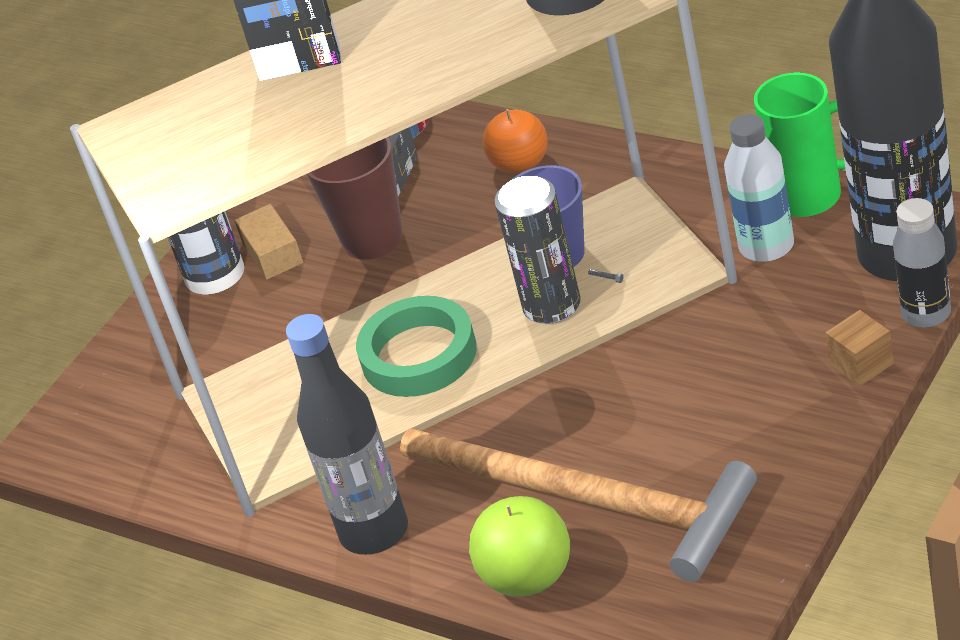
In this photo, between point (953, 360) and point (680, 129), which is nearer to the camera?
point (953, 360)

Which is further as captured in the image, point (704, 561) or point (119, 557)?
point (119, 557)

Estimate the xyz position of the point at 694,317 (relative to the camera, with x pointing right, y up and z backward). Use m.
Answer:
(0.189, 0.002, -2.159)

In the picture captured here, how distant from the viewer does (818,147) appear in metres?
2.180

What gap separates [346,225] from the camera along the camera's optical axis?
2276mm

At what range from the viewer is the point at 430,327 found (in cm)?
220.8

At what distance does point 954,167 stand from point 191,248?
1.386 meters

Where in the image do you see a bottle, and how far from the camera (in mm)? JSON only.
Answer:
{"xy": [757, 192], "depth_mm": 2140}

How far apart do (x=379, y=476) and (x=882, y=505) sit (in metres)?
1.075

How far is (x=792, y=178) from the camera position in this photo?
2.199m

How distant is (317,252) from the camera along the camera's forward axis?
7.651 ft

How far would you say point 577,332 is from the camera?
2163 mm

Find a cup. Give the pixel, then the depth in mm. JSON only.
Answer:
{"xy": [362, 200], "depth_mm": 2250}

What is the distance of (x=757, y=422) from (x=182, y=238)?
1.897 ft

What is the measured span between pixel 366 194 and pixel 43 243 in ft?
4.790

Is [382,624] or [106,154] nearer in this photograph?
[106,154]

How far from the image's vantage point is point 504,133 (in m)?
2.321

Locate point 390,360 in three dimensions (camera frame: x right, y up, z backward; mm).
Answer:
(-80, -36, -2186)

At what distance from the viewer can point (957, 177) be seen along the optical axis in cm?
330.0
